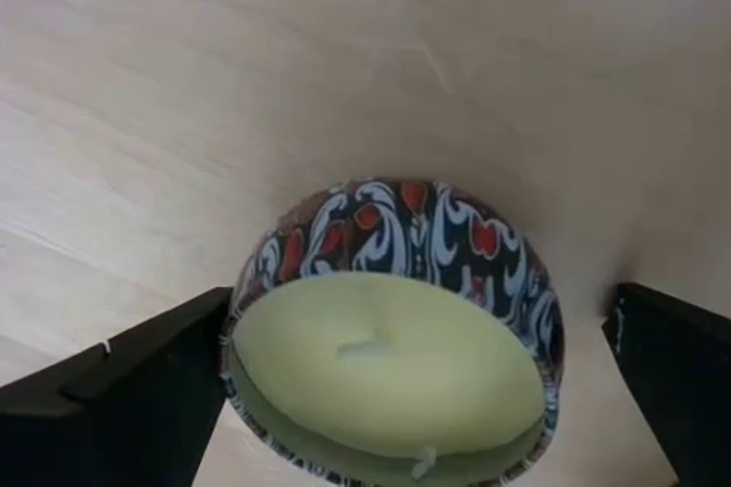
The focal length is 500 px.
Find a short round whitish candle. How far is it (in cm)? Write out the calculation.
Location: (392, 332)
Endpoints: (223, 329), (562, 335)
Apparent span = sqrt((562 - 223)**2 + (335 - 329)**2) = 339 px
Physical span ~ 6.0 cm
Depth = focal length * physical span / apparent span = 500 * 6.0 / 339 = 8.8 cm
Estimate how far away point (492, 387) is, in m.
0.088
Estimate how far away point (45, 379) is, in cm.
6.3
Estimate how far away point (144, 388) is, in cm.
6.8
